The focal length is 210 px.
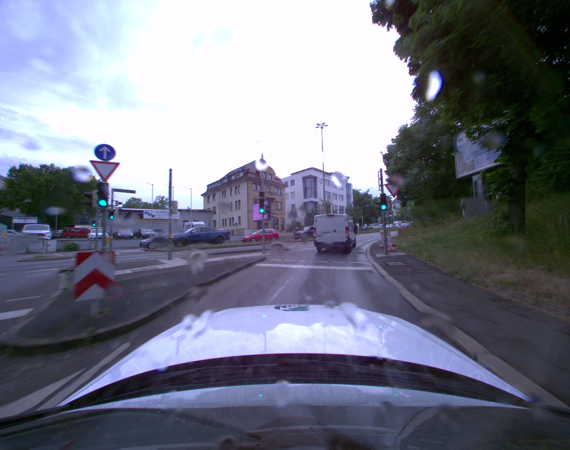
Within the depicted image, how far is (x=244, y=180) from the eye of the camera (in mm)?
42711

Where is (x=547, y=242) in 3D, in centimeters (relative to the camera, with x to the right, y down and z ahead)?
(519, 37, 428)

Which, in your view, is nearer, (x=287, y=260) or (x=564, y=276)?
(x=564, y=276)

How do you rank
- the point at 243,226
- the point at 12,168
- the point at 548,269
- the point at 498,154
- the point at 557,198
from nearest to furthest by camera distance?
the point at 548,269 < the point at 498,154 < the point at 557,198 < the point at 243,226 < the point at 12,168

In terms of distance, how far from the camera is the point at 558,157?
27.6 feet

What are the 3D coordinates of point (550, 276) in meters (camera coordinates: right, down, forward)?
(4.73, 0.94, 3.86)

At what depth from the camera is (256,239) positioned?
2165 cm

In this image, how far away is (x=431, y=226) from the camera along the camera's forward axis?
14.0m

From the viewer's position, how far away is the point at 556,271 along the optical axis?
13.1ft

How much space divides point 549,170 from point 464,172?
5484mm

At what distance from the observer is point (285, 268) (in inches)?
297

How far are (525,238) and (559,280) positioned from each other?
1875 mm

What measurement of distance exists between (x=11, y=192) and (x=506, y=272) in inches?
2837

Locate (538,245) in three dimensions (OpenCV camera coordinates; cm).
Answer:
(544, 47, 464)

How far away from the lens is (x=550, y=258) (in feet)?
14.1

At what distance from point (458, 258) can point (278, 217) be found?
135 ft

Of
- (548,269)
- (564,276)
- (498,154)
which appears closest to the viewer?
(564,276)

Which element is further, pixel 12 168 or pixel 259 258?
pixel 12 168

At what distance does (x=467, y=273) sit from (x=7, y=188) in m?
73.9

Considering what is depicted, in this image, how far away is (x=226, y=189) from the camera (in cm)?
4768

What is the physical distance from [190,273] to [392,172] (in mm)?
21589

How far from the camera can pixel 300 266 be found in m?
8.03

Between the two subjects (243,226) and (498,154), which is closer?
(498,154)
